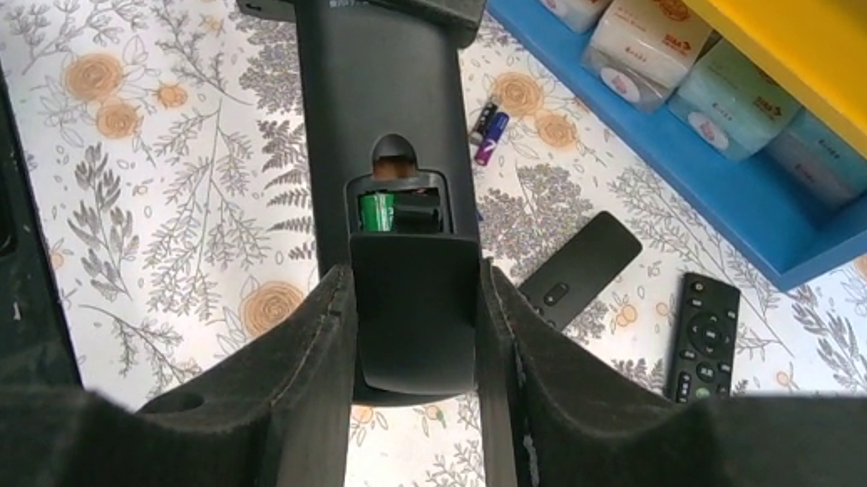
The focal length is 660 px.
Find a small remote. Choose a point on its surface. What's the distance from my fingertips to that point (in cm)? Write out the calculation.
Where the fingertips would meet: pixel (417, 281), depth ≈ 14.9 cm
Small remote: pixel (708, 315), depth ≈ 42.2 cm
Ahead = object depth − fingertip depth = 42.2 − 14.9 = 27.3 cm
Right of the fingertips ≈ 18.5 cm
Down from the fingertips ≈ 5.8 cm
Straight-line distance = √(ahead² + right² + down²) = √(27.3² + 18.5² + 5.8²) = 33.5 cm
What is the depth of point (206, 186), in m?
0.432
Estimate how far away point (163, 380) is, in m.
0.377
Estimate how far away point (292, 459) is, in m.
0.066
